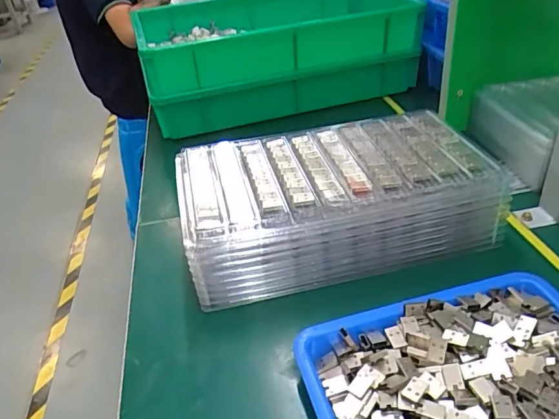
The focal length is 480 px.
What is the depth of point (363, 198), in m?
0.455
